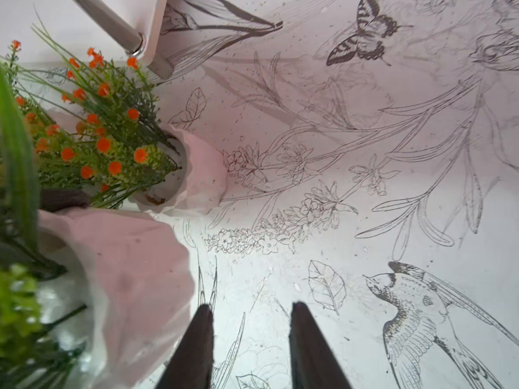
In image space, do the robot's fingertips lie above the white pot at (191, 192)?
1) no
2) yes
1
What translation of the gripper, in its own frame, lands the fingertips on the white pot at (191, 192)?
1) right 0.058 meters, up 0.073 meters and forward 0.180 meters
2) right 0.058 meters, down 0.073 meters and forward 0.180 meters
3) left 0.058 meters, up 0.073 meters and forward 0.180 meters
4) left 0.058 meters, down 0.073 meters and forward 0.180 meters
4
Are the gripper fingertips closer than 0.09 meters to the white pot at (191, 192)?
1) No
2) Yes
1
